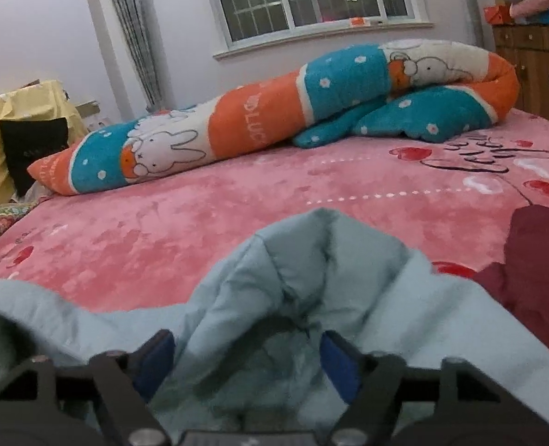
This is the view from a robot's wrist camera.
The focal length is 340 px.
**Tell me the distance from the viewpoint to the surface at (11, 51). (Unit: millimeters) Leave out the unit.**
1188

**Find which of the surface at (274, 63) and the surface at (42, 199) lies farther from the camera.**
surface at (274, 63)

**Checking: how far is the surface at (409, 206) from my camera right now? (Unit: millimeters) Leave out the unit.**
415

